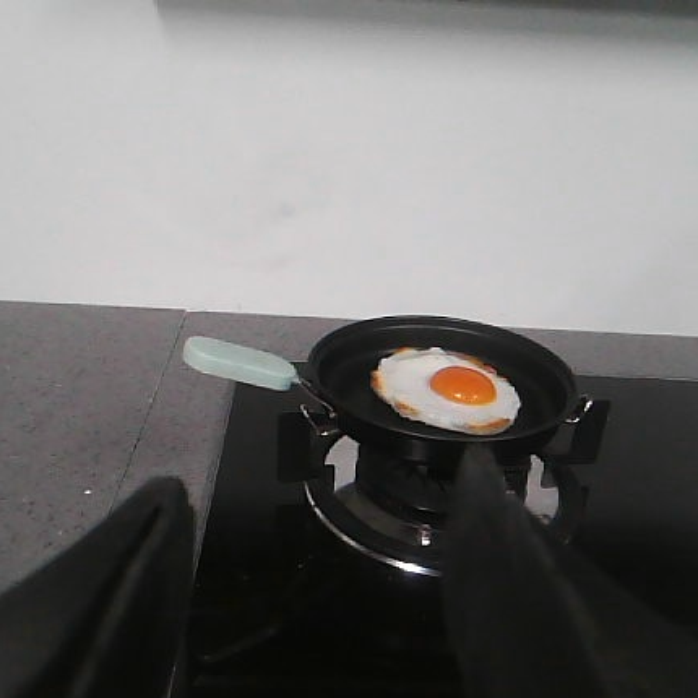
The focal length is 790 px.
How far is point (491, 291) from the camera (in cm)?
75.7
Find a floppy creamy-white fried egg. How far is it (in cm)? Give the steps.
Location: (450, 390)
Edge pixels: (374, 370), (518, 410)
Apparent span = √((518 − 374)² + (410 − 370)²) = 149 px
True span ≈ 9.4 cm
Distance from the camera = focal length × true span / apparent span = 790 × 9.4 / 149 = 49.8 cm
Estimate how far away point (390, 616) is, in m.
0.42
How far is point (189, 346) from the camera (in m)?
0.43
